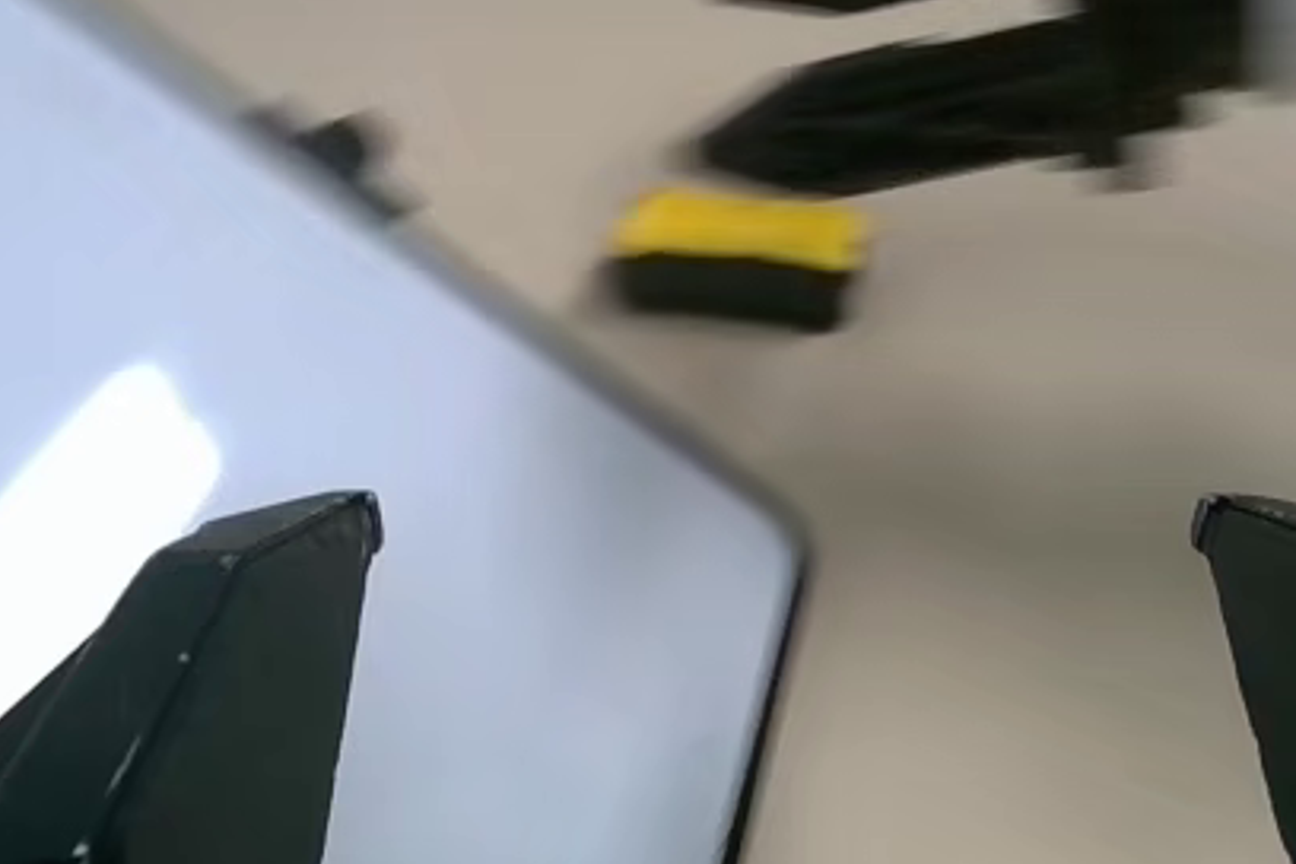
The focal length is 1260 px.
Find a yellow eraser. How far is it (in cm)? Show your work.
Position in the image: (694, 223)
Edges: (621, 221), (865, 239)
Apparent size = √((865 - 621)² + (239 - 221)²) = 245 px
Actual size ≈ 7.3 cm
Depth = focal length × actual size / apparent size = 1260 × 7.3 / 245 = 37.5 cm
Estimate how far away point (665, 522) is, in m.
0.243
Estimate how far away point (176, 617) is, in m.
0.071
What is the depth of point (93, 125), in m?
0.216
